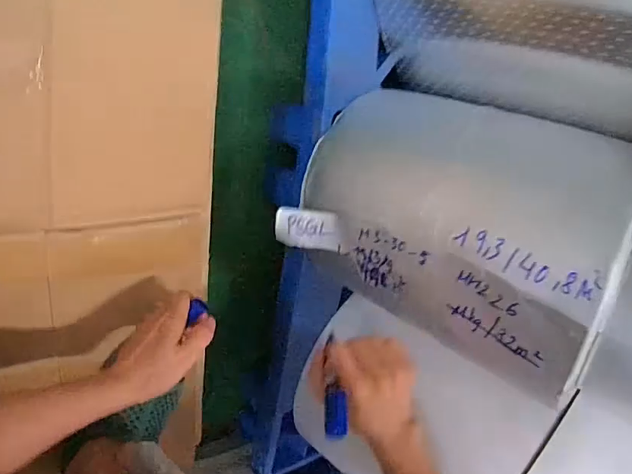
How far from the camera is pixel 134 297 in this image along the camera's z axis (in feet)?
1.486

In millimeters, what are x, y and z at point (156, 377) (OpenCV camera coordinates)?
(-131, 122, 371)

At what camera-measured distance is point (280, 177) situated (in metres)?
0.600

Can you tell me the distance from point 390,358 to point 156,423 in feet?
0.858

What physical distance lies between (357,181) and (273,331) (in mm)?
284

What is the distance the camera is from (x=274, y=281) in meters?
0.648

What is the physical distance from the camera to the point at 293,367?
65.9cm

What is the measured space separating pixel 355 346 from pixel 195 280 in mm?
192

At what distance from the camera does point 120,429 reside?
1.426 feet

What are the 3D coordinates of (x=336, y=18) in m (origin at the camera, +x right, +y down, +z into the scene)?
(0.031, -0.251, 0.504)

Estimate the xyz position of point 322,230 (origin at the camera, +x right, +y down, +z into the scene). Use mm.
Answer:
(7, -7, 504)

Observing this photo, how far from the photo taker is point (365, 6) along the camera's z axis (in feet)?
1.713

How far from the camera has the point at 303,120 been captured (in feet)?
1.825

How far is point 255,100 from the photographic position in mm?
599

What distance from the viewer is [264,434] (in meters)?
0.728

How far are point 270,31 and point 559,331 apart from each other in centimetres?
47.5

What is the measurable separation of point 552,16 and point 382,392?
382 millimetres
